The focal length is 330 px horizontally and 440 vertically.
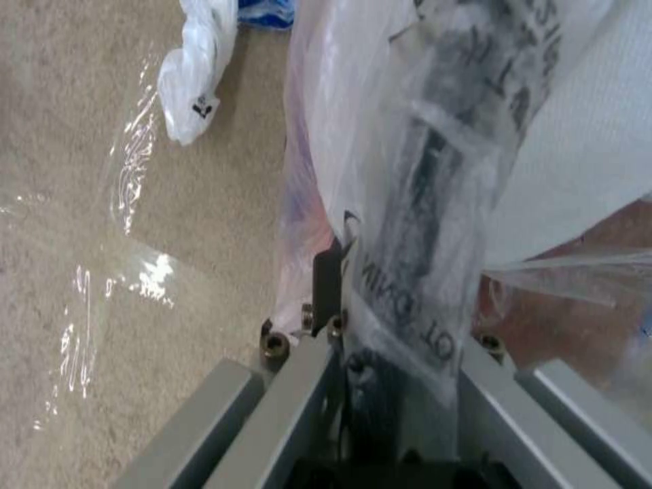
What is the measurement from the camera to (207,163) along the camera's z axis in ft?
1.15

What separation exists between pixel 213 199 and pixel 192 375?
0.486ft

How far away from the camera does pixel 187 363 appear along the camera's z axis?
14.37 inches

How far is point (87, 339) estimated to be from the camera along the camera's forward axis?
0.35m

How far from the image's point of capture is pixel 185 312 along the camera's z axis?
36.1 cm

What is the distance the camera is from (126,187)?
1.129 feet

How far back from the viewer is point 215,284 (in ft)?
1.19

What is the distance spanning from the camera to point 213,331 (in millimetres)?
365

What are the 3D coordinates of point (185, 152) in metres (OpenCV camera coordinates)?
(-0.147, -0.073, 0.348)

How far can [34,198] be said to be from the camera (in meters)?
0.34

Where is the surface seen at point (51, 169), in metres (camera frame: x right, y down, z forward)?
(-0.280, -0.058, 0.336)

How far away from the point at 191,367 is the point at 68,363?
128 millimetres

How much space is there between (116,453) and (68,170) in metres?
0.23

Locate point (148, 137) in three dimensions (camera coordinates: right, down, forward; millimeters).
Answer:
(-184, -83, 343)

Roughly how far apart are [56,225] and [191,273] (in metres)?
0.14

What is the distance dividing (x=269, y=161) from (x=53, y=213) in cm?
22.5

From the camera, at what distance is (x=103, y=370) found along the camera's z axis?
0.36 meters
